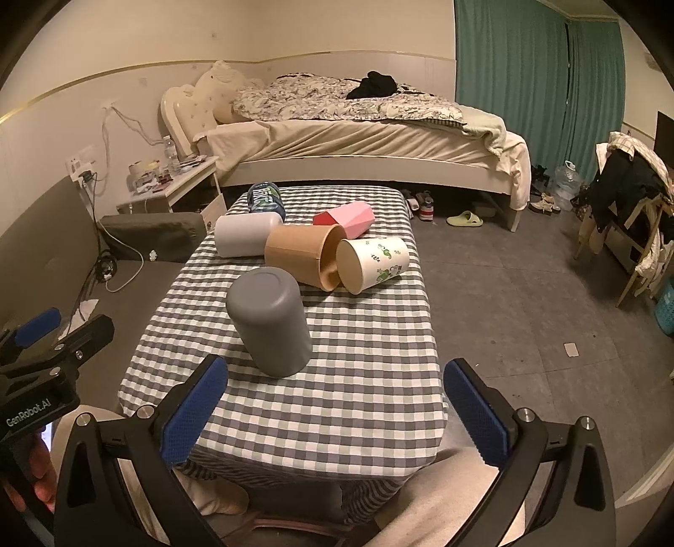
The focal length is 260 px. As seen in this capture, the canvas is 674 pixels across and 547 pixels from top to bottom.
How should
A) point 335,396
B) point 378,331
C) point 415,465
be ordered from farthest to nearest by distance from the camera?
1. point 378,331
2. point 335,396
3. point 415,465

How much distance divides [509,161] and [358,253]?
53.59 inches

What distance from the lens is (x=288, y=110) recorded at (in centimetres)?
126.1

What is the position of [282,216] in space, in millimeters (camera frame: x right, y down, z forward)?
(-94, -116, 440)

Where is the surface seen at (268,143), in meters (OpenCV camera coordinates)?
(-0.369, -0.753, 1.234)

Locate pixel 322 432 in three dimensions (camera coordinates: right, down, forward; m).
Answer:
(-0.012, 0.142, 0.215)

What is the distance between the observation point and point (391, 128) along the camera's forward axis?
1.115 meters

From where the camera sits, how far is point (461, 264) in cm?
115.1

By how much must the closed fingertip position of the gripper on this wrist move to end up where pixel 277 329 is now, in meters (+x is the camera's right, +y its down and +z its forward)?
(-0.050, 0.003, 0.083)

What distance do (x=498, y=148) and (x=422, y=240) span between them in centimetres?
67.9

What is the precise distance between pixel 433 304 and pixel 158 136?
1.717m

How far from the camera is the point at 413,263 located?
0.384m

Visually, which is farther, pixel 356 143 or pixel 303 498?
pixel 356 143

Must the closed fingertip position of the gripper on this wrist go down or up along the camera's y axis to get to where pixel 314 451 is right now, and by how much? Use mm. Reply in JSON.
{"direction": "down", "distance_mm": 119}

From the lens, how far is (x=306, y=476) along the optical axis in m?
0.191

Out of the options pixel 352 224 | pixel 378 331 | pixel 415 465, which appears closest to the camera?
pixel 415 465

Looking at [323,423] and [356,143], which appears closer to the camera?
[323,423]

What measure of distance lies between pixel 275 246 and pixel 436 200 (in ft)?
4.947

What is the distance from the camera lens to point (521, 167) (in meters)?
1.065

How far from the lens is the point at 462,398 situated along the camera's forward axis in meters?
0.087

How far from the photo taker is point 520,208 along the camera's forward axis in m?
1.207

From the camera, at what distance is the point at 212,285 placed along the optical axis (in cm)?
37.1

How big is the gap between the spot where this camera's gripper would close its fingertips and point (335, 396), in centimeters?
13.9

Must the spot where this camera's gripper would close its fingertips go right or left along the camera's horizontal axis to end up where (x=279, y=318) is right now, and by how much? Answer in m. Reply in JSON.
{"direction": "left", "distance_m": 0.048}

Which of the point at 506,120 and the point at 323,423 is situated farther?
the point at 506,120

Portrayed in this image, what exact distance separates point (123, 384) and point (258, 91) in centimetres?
181.6

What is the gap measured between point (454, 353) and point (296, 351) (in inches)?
29.43
